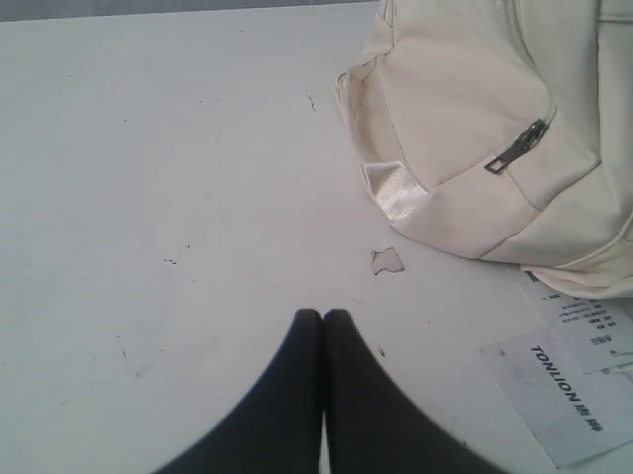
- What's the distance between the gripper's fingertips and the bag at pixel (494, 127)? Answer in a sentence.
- It's 0.234m.
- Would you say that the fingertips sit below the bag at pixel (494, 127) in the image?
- Yes.
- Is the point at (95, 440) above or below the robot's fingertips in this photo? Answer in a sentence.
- In the photo, the point at (95, 440) is below the robot's fingertips.
